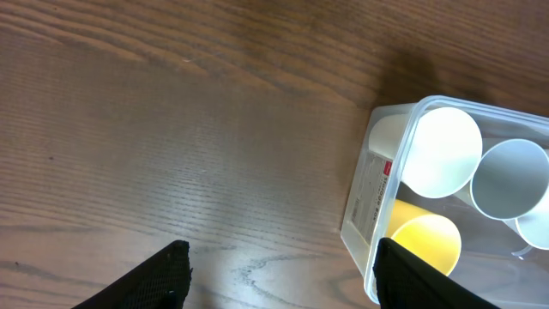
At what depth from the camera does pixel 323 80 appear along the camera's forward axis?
0.296 meters

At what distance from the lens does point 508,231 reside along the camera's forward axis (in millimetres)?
370

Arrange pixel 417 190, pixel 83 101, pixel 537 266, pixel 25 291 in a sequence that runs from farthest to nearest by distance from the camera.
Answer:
1. pixel 537 266
2. pixel 25 291
3. pixel 83 101
4. pixel 417 190

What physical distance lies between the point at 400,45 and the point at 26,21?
36.3cm

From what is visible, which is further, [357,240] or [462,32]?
[462,32]

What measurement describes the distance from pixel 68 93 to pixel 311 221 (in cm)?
28.4

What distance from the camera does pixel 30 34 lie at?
0.825ft

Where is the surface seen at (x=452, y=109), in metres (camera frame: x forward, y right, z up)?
(0.225, 0.144, 0.037)

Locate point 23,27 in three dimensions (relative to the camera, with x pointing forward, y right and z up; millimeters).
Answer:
(250, -228, 116)

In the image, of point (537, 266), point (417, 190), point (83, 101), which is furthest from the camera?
point (537, 266)

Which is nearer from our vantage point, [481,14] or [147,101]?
[147,101]

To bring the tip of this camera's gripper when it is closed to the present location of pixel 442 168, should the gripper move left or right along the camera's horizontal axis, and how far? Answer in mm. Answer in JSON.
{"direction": "right", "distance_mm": 145}

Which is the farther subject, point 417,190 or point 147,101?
point 147,101

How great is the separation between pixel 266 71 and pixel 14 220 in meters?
0.299

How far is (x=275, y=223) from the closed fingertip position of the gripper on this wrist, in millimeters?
230

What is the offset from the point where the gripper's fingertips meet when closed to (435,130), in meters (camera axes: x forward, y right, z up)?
(0.137, 0.135, 0.055)

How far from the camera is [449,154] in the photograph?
23.8 centimetres

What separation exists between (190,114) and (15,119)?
0.533 feet

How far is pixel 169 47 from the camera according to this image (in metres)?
0.269

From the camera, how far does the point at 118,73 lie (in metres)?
0.268

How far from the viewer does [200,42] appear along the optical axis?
0.272 meters

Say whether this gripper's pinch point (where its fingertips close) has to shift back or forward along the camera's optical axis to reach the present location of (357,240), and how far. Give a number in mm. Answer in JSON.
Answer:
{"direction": "forward", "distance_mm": 185}

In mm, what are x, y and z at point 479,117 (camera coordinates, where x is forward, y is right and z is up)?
(241, 177, 33)

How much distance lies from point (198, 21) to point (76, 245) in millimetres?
267

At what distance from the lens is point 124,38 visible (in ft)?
0.861

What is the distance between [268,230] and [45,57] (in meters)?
0.279

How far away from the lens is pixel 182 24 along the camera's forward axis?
0.267 m
